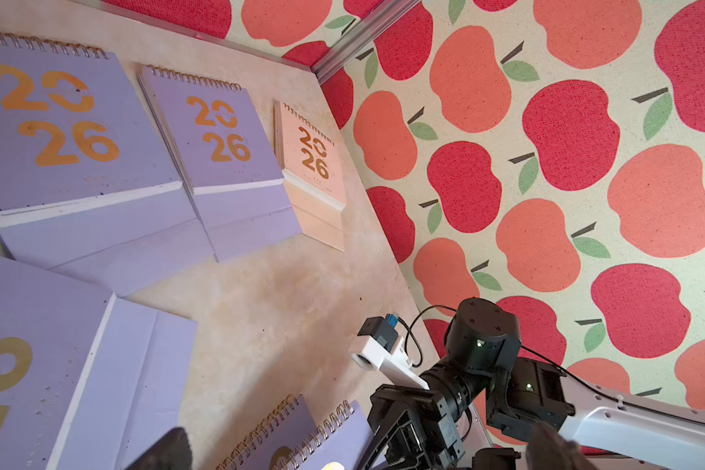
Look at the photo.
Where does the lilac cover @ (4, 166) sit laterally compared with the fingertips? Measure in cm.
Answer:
Probably 24.7cm to the left.
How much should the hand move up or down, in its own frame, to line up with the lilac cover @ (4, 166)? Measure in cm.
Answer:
Go 3.3cm up.
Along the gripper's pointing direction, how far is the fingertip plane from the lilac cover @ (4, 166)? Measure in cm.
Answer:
About 17.3cm.
